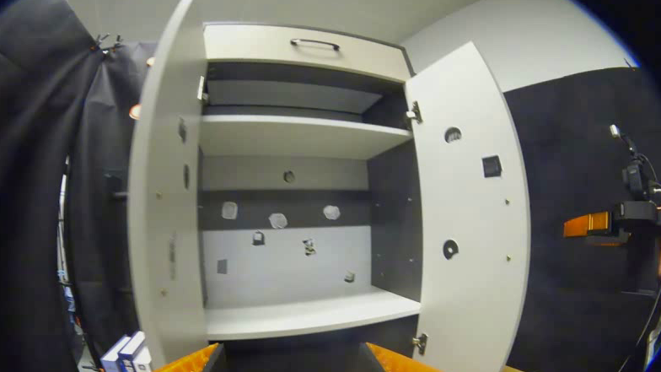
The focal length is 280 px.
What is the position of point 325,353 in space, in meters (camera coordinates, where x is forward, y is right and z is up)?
(0.604, 0.001, -0.511)

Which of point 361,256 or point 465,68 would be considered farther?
point 361,256

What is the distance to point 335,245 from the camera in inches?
29.65

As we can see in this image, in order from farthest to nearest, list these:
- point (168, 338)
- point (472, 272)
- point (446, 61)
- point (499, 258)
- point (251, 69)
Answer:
point (251, 69), point (446, 61), point (472, 272), point (499, 258), point (168, 338)

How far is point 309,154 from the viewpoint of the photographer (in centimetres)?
75.7

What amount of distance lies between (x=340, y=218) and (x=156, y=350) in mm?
660

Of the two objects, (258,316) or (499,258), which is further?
(258,316)

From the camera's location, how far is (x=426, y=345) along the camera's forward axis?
464 millimetres

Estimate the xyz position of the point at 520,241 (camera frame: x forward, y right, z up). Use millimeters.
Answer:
(323, 289, -75)

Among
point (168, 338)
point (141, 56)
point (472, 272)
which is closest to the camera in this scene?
point (168, 338)

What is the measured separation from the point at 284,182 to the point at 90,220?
59.5cm

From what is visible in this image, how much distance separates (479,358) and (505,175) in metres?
0.349

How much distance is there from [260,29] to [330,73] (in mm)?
205

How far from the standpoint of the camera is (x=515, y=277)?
0.316 metres

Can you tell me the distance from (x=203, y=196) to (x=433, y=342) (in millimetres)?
686

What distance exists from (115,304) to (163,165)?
0.690m

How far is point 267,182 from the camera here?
0.726m

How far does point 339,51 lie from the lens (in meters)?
0.568

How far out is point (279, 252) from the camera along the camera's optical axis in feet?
2.272

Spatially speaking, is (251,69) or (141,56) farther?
(141,56)

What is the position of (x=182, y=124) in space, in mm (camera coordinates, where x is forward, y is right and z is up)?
(289, -175, 94)

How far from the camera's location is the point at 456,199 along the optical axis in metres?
0.468

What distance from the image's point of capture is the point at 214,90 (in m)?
0.618
